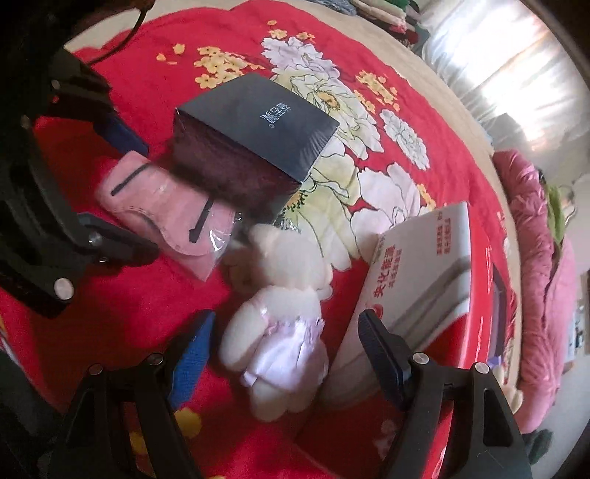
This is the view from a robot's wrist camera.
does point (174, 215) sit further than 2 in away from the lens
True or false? true
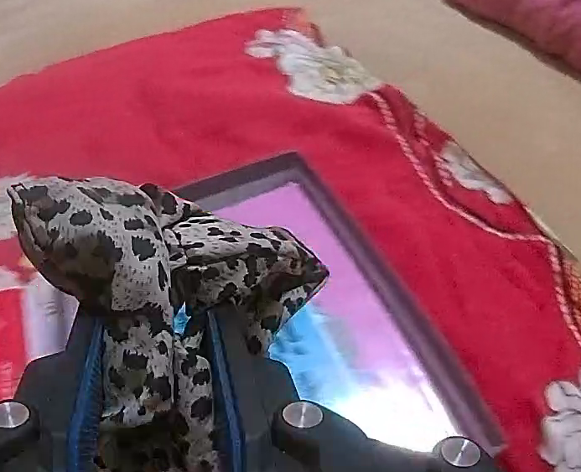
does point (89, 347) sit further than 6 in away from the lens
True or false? false
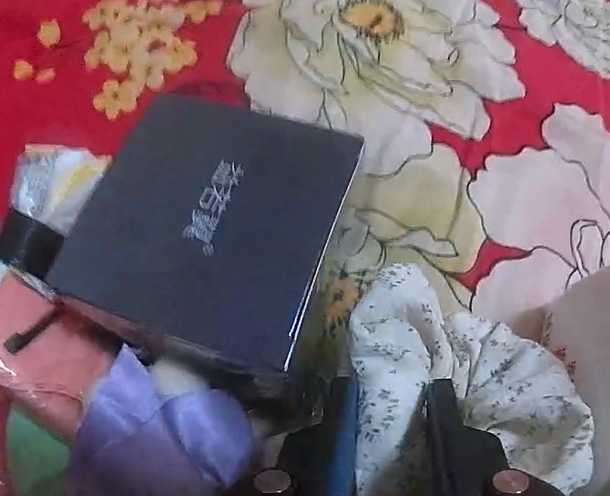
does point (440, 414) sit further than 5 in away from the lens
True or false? false
